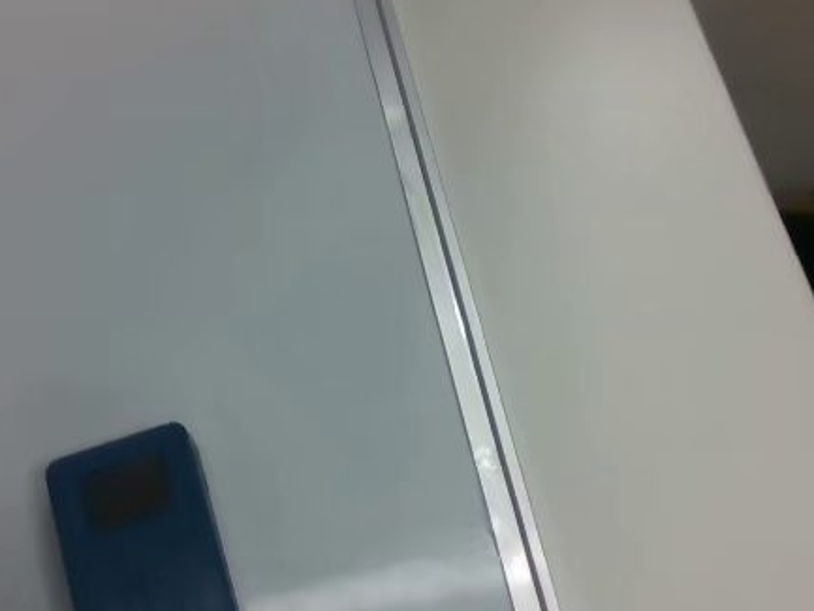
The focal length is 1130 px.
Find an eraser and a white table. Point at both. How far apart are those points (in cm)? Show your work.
Eraser: at (151, 576), depth ≈ 40.7 cm
White table: at (593, 173), depth ≈ 50.2 cm
Gap across the image ≈ 23.6 cm
Depth gap = 50.2 - 40.7 = 9.5 cm
Straight-line distance = √(gap across the image² + depth gap²) = √(23.6² + 9.5²) = 25.4 cm
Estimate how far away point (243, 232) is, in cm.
49.2
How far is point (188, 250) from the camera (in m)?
0.489
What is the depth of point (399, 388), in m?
0.461
